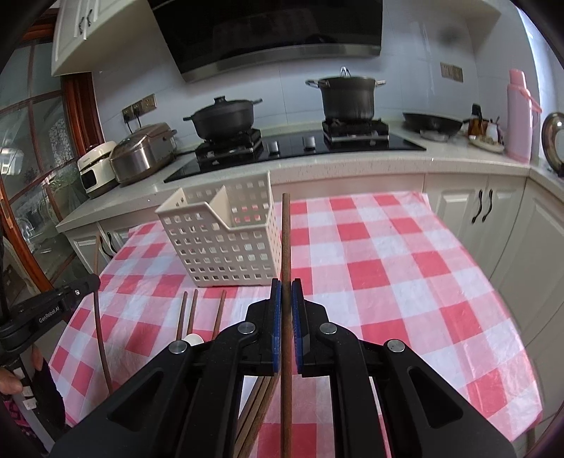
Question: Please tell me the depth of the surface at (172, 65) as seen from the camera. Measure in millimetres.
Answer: It's roughly 760 mm from the lens.

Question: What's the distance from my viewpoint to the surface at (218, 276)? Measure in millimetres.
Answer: It's 313 mm away.

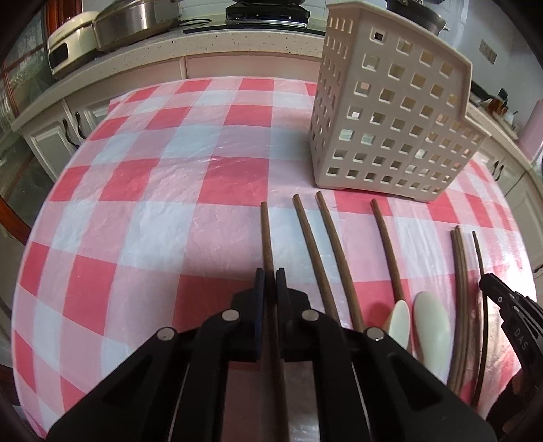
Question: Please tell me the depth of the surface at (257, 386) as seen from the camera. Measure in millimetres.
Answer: It's roughly 95 mm from the lens.

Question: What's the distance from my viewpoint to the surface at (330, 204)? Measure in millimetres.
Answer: It's 168 mm away.

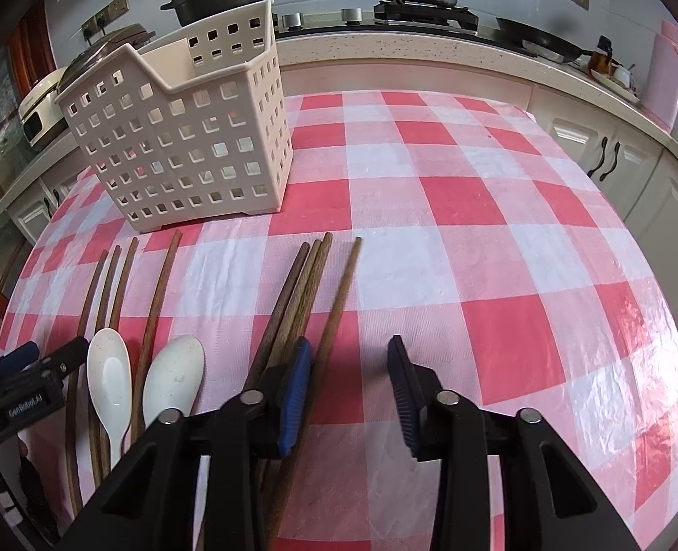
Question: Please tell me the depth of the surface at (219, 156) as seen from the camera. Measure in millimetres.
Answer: It's roughly 149 mm from the lens.

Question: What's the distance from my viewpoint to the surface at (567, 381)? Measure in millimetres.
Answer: It's 106 mm away.

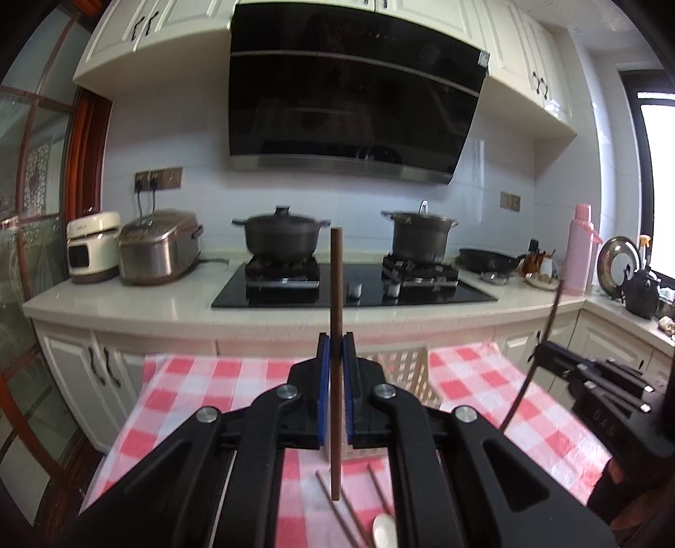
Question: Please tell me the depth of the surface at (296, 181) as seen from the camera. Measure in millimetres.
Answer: It's roughly 998 mm from the lens.

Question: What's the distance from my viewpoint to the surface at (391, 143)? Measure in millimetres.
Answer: It's 869 mm away.

